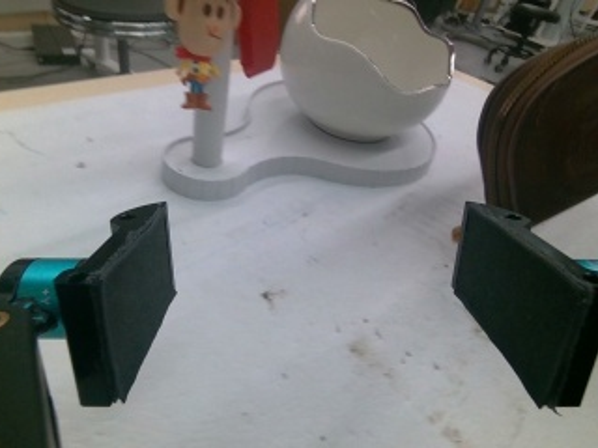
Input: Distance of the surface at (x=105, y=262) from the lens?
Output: 70 millimetres
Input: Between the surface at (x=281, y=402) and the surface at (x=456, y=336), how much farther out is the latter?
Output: 49 millimetres
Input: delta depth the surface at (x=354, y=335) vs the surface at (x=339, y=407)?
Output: 31 millimetres
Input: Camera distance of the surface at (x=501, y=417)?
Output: 182 millimetres
